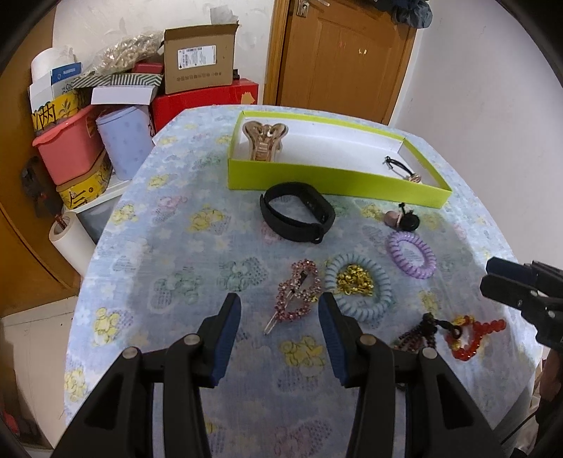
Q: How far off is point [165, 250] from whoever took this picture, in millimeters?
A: 152 mm
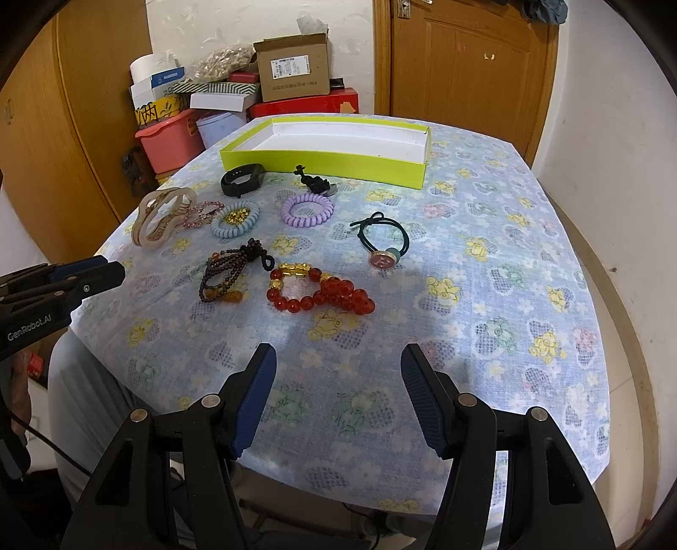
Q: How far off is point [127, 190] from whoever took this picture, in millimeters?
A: 671 mm
